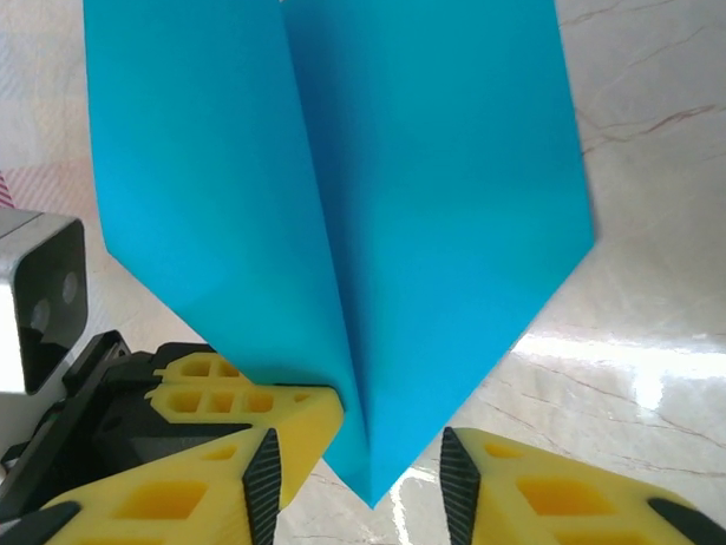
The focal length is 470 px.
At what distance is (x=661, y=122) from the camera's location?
0.098 m

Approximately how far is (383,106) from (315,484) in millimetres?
205

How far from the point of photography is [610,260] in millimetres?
113

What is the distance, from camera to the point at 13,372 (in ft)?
0.375

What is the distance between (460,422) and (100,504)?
12.7 centimetres

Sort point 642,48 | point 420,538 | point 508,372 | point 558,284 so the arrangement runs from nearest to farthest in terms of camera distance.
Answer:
point 642,48 → point 558,284 → point 508,372 → point 420,538

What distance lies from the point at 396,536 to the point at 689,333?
0.541 feet

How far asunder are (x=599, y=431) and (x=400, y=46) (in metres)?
0.120

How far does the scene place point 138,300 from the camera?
35.7cm

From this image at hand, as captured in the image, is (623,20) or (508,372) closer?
(623,20)

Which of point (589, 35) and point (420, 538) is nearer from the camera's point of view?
point (589, 35)

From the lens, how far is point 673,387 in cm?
11.3

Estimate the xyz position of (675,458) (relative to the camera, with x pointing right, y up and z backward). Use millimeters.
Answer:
(79, -47, -118)

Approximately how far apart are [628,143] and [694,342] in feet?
0.158

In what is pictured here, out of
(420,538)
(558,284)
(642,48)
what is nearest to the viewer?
(642,48)

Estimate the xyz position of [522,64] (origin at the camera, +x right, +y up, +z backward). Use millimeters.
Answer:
(38, 50, -111)

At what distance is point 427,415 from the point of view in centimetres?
16.4

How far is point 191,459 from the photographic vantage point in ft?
0.243

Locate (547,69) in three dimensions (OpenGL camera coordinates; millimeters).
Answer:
(43, 47, -109)

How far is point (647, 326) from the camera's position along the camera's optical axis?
0.370 feet

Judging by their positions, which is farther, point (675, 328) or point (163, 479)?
point (675, 328)

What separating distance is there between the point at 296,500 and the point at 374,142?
22.8 centimetres

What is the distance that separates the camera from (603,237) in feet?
0.370
